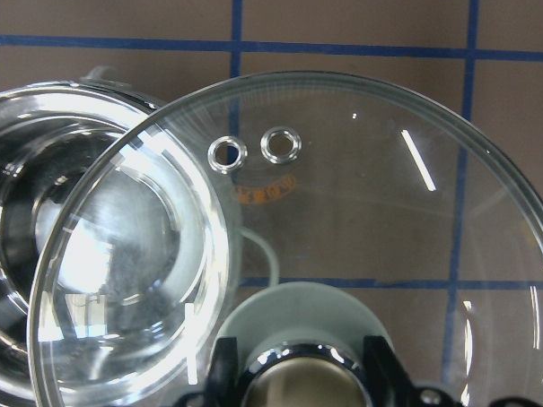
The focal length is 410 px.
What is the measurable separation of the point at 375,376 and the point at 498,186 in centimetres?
11.1

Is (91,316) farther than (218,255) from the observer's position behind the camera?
No

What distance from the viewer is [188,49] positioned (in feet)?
1.319

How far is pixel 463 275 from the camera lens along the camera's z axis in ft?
1.302

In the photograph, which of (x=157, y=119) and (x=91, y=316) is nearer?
(x=157, y=119)

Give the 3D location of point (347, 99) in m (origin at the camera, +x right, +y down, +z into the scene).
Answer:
(0.036, -0.048, 0.193)

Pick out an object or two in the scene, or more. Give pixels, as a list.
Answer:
- lid [356,215]

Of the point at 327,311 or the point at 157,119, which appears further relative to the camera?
the point at 157,119

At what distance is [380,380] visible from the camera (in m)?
0.130

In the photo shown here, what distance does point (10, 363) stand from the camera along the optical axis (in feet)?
1.037

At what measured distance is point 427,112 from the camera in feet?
0.625

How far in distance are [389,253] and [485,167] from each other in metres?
0.223

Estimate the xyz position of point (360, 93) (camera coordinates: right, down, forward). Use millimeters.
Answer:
(41, -50, 190)

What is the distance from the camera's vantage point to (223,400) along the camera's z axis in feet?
0.377

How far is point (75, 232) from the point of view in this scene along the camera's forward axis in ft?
0.631

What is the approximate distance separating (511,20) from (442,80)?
0.089m

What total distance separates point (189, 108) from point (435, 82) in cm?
31.1

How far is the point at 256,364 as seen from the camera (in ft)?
0.430
